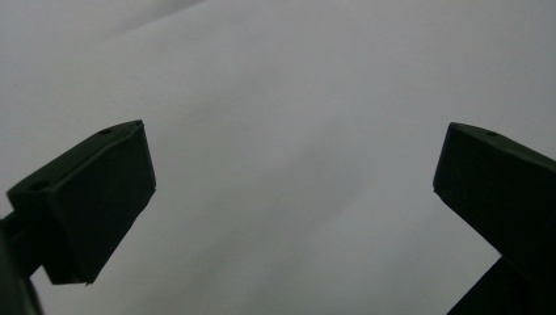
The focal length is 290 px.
How far away does the point at (x=194, y=290) sit from the point where this was shot? Answer: 14.6 centimetres.
Estimate the distance between the camera and the point at (x=349, y=256). Answer: 15.8 centimetres.
distance from camera to the point at (x=291, y=214)? Answer: 16.6 centimetres.
How far does the point at (x=181, y=169) lie from the point of view of this shot? Answer: 17.3 centimetres.
how far away is the point at (x=4, y=95) from the camera in this shot Answer: 18.5 centimetres.
Between the point at (x=181, y=70) and the point at (x=130, y=298), which is further from where the shot was taken? Answer: The point at (x=181, y=70).
